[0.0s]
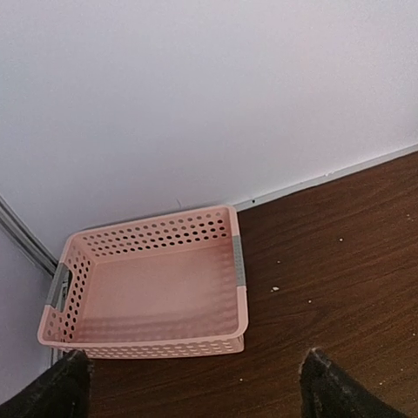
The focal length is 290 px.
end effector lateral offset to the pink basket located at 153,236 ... Left 6.8 cm
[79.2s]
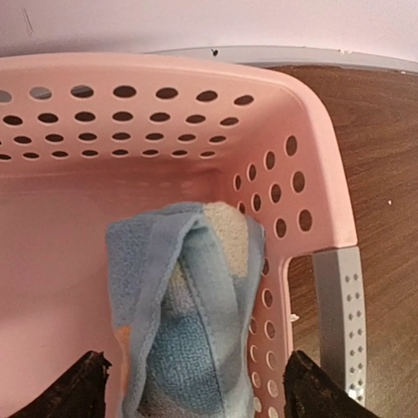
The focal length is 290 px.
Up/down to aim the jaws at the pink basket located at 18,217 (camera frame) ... Up
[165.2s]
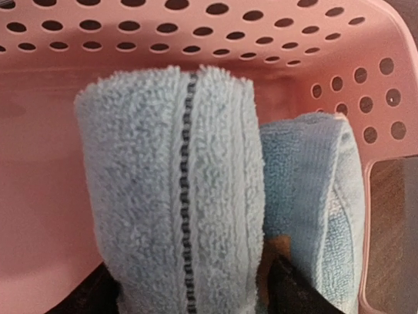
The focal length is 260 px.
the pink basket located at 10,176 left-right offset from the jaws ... Left 8.7 cm
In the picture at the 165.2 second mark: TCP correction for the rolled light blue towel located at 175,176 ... Left 0.5 cm, up 5.3 cm
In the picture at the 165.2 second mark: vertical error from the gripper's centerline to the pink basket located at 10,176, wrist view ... Up 2.9 cm
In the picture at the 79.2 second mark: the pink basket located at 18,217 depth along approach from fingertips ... 5.8 cm
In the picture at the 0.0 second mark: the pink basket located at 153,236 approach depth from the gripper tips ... 37.0 cm
